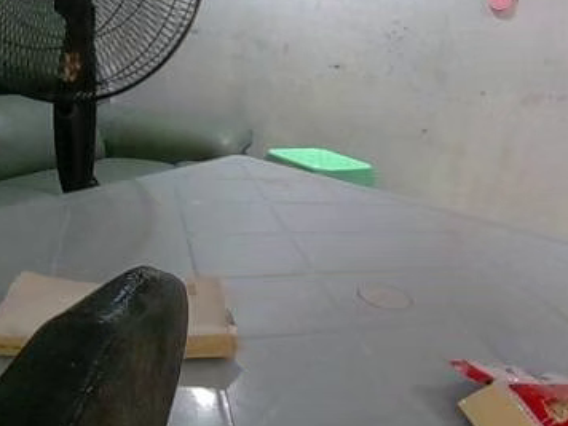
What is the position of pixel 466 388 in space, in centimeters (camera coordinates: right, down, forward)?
(12.6, 12.1, 43.1)

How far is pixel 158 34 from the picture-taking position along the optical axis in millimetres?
926

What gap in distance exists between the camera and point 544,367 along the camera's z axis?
47.5cm

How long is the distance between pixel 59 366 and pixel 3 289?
1.531 feet

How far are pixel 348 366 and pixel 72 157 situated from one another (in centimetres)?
72.6

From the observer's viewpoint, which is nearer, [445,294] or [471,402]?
[471,402]

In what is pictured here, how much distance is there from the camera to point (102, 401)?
7.0cm

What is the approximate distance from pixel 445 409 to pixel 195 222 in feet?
1.260

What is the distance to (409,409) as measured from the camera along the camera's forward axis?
0.396m

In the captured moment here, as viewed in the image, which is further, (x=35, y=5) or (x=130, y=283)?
(x=35, y=5)

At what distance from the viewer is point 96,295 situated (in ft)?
0.279

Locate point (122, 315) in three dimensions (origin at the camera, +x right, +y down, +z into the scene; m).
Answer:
(-0.020, 0.012, 0.080)

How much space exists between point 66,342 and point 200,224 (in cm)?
63.5

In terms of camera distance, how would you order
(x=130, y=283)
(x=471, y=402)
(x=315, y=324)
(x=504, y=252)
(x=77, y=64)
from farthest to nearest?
(x=77, y=64) > (x=504, y=252) > (x=315, y=324) > (x=471, y=402) > (x=130, y=283)

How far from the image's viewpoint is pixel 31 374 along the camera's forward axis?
0.069 metres

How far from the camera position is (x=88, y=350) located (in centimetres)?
7.2

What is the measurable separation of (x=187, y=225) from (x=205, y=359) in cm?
28.5

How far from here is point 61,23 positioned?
999 mm

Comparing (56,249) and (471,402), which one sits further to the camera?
(56,249)

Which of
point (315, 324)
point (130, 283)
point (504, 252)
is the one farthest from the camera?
point (504, 252)

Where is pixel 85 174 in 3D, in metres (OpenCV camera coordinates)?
(-0.312, -0.059, 1.059)

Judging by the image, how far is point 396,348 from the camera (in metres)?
0.475

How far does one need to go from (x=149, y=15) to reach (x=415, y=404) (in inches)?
27.97
